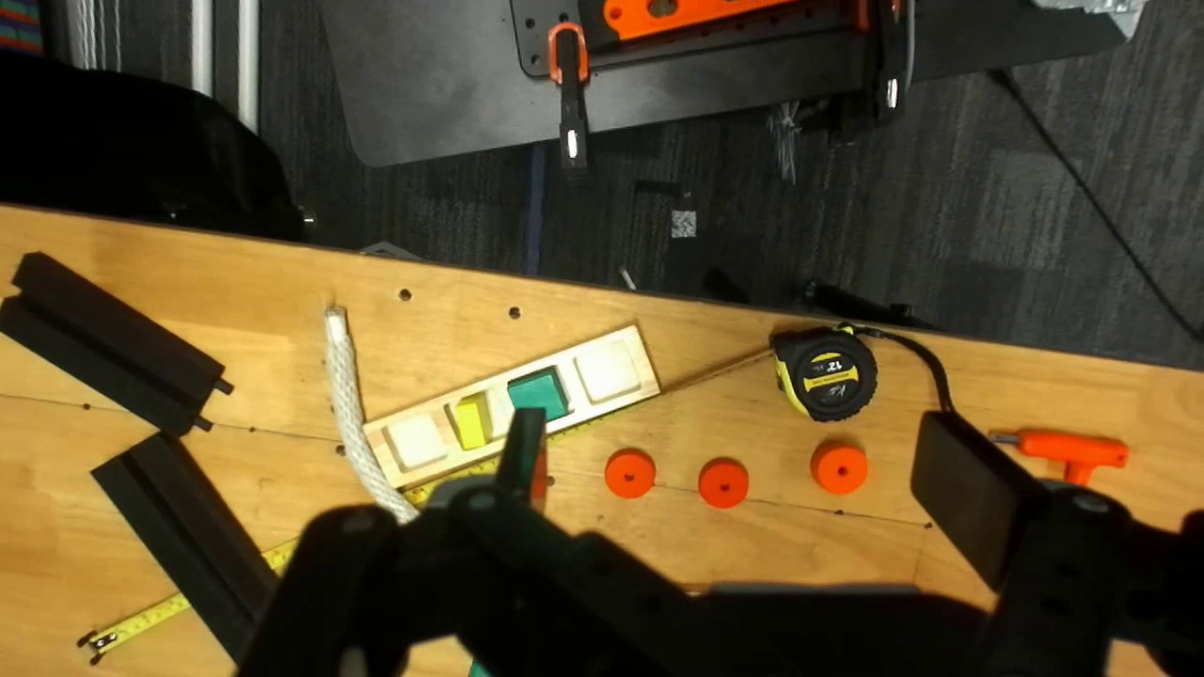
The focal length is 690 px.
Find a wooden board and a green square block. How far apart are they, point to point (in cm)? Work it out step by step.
Wooden board: at (395, 433), depth ≈ 51.0 cm
Green square block: at (537, 391), depth ≈ 48.4 cm
Gap across the image ≈ 11.2 cm
Depth gap = 51.0 − 48.4 = 2.6 cm
Total distance = √(gap across the image² + depth gap²) = √(11.2² + 2.6²) = 11.5 cm
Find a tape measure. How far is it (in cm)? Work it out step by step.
Location: (825, 363)
Edge pixels: (778, 381), (877, 367)
Size in the image = √((877 − 778)² + (381 − 367)²) = 100 px
Physical size ≈ 6.5 cm
Depth = focal length × physical size ÷ size in the image = 690 × 6.5 ÷ 100 = 44.9 cm
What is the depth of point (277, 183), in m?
1.324
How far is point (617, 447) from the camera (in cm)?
51.5
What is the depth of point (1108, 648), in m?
0.078
